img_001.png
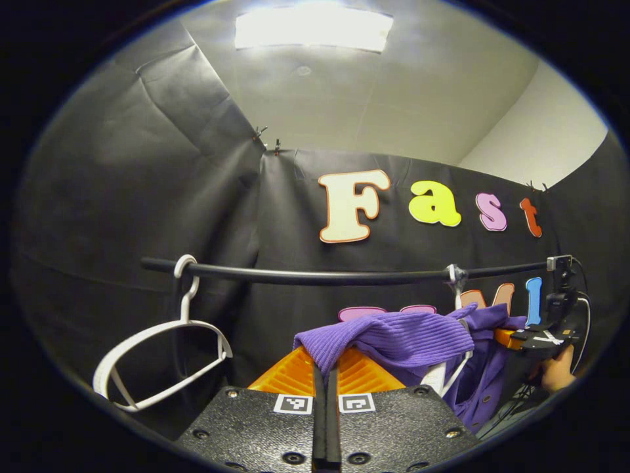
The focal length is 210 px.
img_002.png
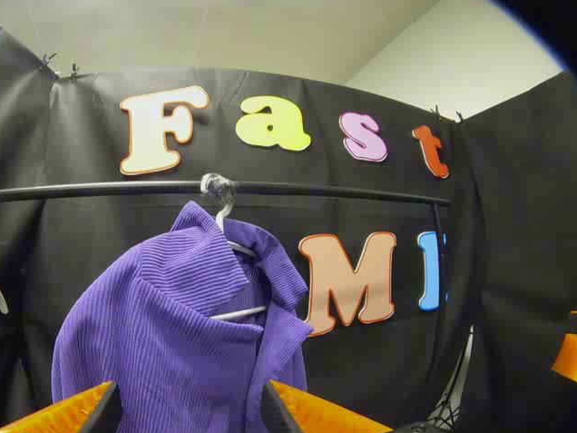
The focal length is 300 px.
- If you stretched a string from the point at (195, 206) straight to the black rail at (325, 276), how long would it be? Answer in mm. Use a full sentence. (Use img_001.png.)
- The black rail at (325, 276) lies at a distance from the point at (195, 206) of about 378mm.
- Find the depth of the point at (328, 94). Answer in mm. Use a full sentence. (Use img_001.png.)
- The distance between the lens and the point at (328, 94) is 1470mm.
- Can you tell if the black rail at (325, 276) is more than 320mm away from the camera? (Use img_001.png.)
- No.
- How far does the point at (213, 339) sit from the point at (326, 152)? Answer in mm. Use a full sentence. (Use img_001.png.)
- Measured point to point, the point at (326, 152) and the point at (213, 339) are 928mm apart.
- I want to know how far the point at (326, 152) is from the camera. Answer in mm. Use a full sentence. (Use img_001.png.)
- The camera's distance to the point at (326, 152) comes out to 895mm.
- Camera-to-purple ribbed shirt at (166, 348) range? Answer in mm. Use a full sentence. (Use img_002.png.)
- The camera is separated from the purple ribbed shirt at (166, 348) by 173mm.
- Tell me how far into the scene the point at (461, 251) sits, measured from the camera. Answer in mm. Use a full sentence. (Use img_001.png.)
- The distance between the lens and the point at (461, 251) is 622mm.
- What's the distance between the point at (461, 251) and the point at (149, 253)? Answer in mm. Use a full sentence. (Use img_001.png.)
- The distance separating the point at (461, 251) and the point at (149, 253) is roughly 889mm.
